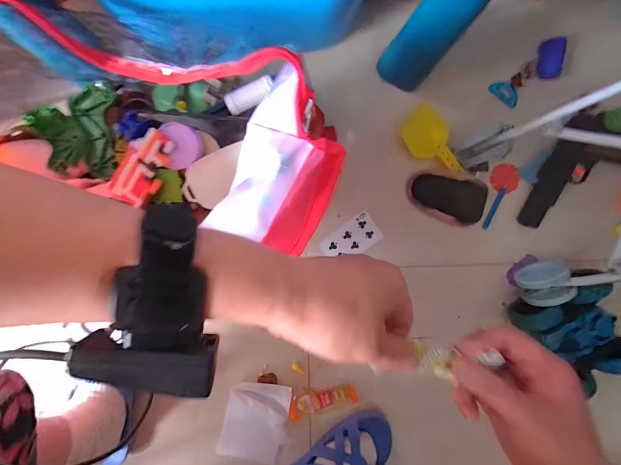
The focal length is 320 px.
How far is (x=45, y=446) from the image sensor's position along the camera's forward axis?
358 mm

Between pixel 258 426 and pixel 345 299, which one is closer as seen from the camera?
pixel 345 299

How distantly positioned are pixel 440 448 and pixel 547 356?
22.73 inches

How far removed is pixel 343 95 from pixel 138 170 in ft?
1.05

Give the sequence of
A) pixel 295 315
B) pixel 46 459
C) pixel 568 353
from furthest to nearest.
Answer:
1. pixel 568 353
2. pixel 46 459
3. pixel 295 315

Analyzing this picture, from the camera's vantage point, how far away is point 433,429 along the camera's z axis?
2.271 ft

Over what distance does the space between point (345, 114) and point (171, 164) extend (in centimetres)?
28.0

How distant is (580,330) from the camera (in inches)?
19.14

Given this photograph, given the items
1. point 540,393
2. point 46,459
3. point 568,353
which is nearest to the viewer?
point 540,393

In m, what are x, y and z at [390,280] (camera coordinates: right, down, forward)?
(0.050, 0.030, 0.199)

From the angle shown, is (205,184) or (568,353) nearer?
(205,184)

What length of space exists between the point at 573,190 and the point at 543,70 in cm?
27.4

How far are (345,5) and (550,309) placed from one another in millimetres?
538

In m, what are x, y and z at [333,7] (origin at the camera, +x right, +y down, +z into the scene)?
(0.031, -0.309, 0.437)

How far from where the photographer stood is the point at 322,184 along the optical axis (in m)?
0.23

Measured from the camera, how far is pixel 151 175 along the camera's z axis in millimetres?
384

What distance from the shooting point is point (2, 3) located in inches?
10.59

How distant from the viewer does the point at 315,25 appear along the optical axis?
1.473 feet

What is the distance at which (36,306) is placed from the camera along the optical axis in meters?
0.12

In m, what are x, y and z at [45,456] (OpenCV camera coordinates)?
(-0.294, 0.249, 0.356)

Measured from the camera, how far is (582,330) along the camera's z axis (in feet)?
1.60

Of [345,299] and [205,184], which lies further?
[205,184]

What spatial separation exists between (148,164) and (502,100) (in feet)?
1.79
